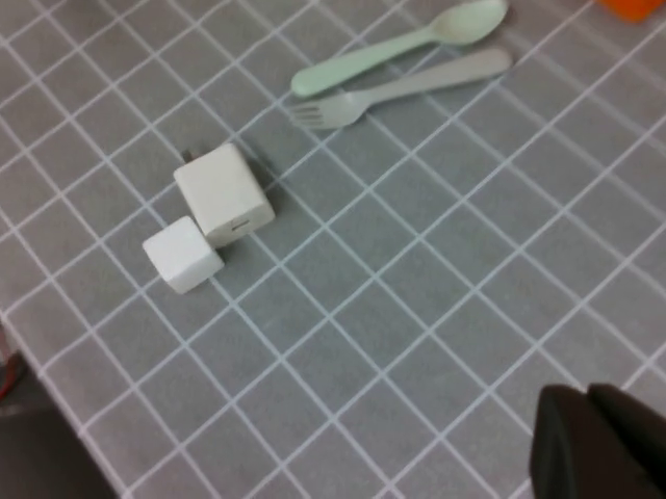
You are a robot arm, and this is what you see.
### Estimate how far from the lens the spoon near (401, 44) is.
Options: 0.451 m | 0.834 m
0.451 m

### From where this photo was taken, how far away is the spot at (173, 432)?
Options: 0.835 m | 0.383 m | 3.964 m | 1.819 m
0.383 m

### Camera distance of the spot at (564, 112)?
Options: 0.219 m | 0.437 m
0.437 m

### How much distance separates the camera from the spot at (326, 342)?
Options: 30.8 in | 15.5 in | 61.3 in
15.5 in

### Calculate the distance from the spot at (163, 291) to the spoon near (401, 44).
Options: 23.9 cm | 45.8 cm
23.9 cm

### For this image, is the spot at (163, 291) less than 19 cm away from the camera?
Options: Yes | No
No

